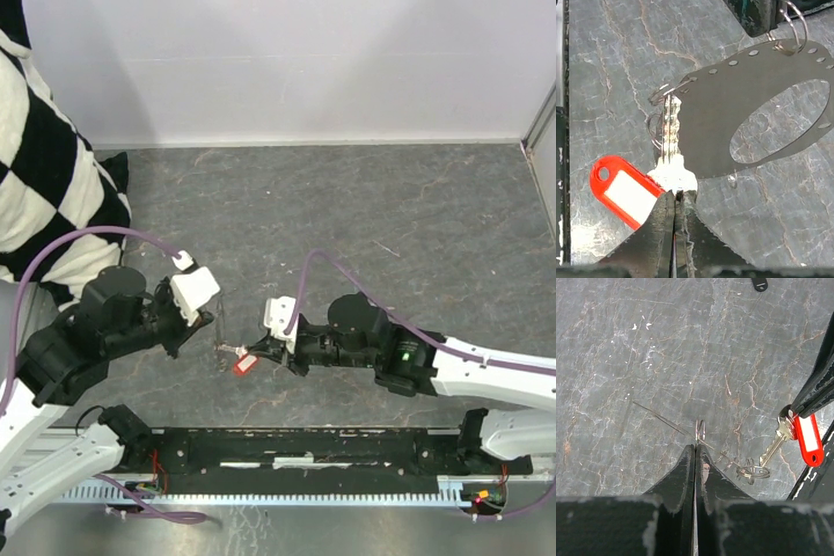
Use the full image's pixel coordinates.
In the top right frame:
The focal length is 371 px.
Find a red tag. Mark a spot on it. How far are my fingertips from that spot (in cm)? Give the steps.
Where the fingertips would meet: at (675, 199), depth ≈ 15.0 cm
Red tag: at (624, 192), depth ≈ 15.8 cm
Ahead = object depth − fingertip depth = 15.8 − 15.0 = 0.8 cm
Right of the fingertips ≈ -2.1 cm
Down from the fingertips ≈ -0.2 cm
Straight-line distance = √(ahead² + right² + down²) = √(0.8² + (-2.1)² + (-0.2)²) = 2.3 cm
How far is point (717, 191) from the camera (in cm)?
36.5
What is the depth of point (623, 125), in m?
0.386
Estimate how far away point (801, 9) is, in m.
0.470
